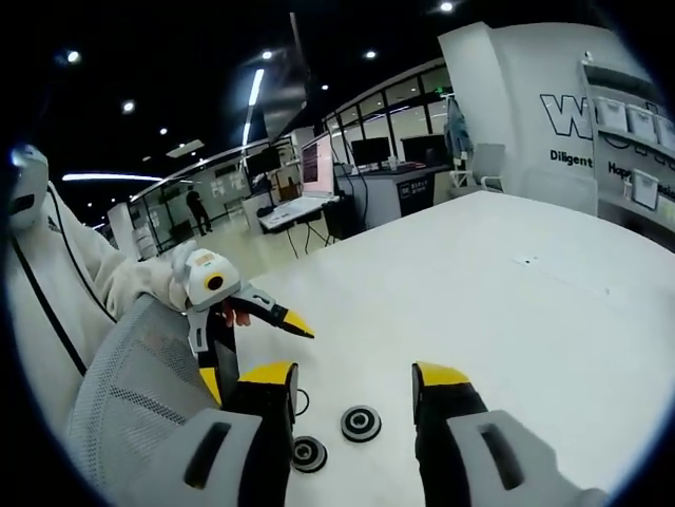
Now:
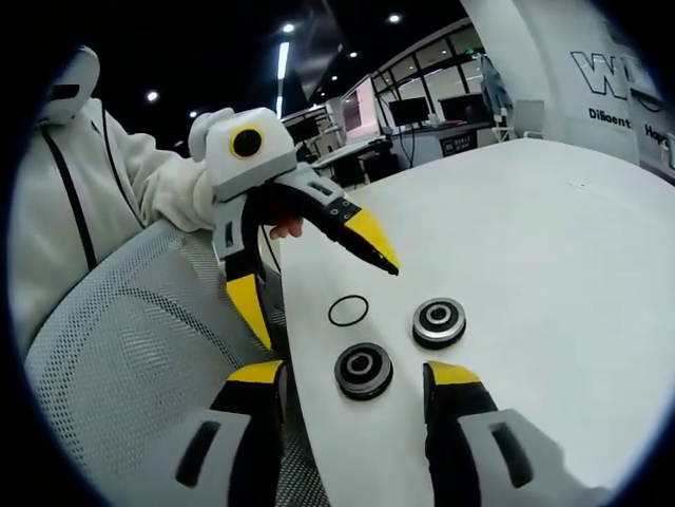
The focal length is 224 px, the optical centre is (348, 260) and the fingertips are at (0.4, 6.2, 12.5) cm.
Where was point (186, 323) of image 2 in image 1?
[170, 420]
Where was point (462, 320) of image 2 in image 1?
[378, 424]
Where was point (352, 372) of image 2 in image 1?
[298, 457]
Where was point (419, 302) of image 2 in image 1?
[346, 407]
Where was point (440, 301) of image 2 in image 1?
[361, 408]
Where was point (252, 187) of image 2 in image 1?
[215, 303]
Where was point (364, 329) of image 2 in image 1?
[306, 420]
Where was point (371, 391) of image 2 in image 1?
[312, 469]
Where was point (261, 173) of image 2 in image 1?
[221, 295]
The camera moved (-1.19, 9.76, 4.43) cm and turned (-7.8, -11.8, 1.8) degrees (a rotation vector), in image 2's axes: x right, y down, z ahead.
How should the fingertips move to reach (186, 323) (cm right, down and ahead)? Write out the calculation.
Same point in image 1: (170, 420)
Lens distortion: too large to triangulate
Estimated depth ~ 15.5 cm
Right of the camera ~ -14.4 cm
Down from the camera ~ 5.6 cm
Offset = (right, down, depth) - fingertips = (-14.4, 5.6, 15.5) - (0.4, 6.2, 12.5) = (-14.8, -0.6, 3.0) cm
Between the fingers? no
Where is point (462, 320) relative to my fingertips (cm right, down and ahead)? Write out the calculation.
Same point in image 1: (378, 424)
Lens distortion: too large to triangulate
Estimated depth ~ 14.9 cm
Right of the camera ~ 8.6 cm
Down from the camera ~ 4.5 cm
Offset = (right, down, depth) - fingertips = (8.6, 4.5, 14.9) - (0.4, 6.2, 12.5) = (8.2, -1.7, 2.4) cm
Between the fingers? no
